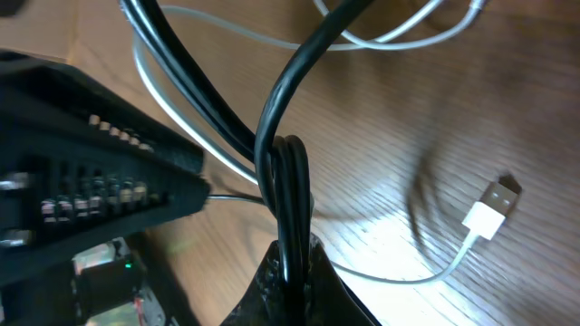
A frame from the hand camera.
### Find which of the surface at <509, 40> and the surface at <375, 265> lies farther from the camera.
The surface at <375, 265>.

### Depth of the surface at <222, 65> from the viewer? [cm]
29.6 centimeters.

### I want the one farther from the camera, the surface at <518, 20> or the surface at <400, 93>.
The surface at <400, 93>.

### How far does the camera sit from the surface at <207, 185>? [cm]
13.0 centimeters.

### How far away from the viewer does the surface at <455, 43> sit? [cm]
15.5 centimeters.

